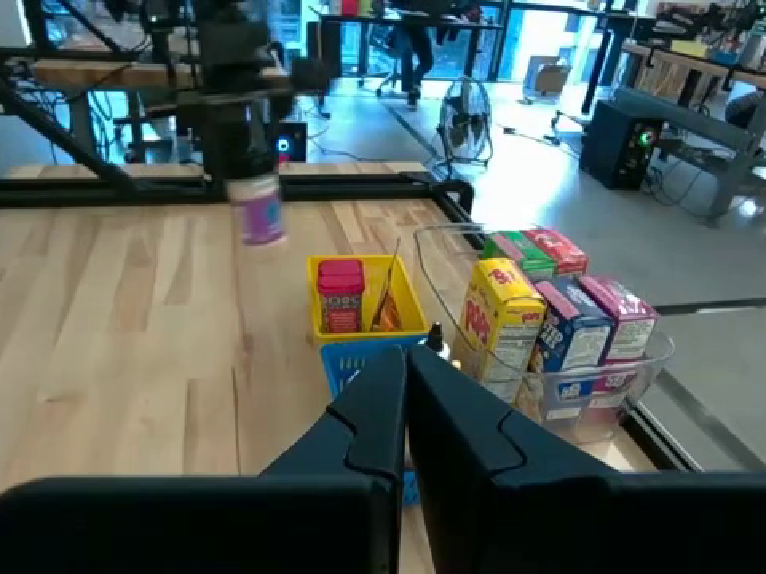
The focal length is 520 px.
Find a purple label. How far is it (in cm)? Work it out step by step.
Pixel: (260, 212)
Edge pixels: (241, 225), (282, 215)
Size in the image = √((282 - 241)² + (225 - 215)²) = 42 px
True size ≈ 4.2 cm
Distance = focal length · true size / size in the image = 520 · 4.2 / 42 = 52.0 cm
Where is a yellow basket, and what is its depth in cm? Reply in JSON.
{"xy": [398, 278], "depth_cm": 61.5}
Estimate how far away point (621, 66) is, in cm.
367.2
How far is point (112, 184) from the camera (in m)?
0.807
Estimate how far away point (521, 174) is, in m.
3.452
